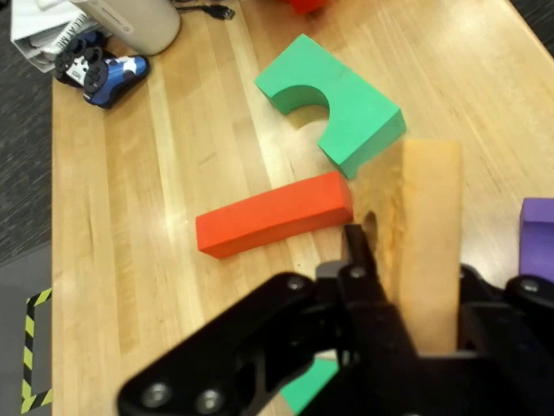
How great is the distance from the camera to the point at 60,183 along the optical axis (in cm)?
60.3

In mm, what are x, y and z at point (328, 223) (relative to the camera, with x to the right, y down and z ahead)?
(48, 15, 392)

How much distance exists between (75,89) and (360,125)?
0.481 meters

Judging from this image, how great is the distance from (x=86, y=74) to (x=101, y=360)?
0.362 meters

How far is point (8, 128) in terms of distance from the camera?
2.612 metres

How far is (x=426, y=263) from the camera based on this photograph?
0.112 metres

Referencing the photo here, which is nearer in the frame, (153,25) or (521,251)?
(521,251)

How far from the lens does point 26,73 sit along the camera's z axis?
8.906ft

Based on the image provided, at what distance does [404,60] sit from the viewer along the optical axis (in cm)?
42.5

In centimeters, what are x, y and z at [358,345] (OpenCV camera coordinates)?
(1.7, 2.9, 8.7)

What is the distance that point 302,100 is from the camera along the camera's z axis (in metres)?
0.450

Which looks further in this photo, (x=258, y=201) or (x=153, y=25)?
(x=153, y=25)

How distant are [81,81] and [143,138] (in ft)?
0.399

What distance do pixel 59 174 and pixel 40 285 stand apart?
1718 mm

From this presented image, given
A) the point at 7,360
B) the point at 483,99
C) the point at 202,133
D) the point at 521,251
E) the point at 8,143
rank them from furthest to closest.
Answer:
1. the point at 8,143
2. the point at 7,360
3. the point at 202,133
4. the point at 483,99
5. the point at 521,251

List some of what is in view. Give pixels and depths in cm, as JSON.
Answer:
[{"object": "green arch block", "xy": [354, 103], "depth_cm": 39.0}, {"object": "purple arch block", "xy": [553, 242], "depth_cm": 29.3}, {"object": "red bar block", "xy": [276, 213], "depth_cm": 39.0}, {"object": "game controller", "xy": [105, 71], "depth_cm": 56.0}, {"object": "tan block", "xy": [431, 230], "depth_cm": 11.2}]

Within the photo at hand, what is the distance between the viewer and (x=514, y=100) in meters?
0.360

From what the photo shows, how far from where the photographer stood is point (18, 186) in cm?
238.1
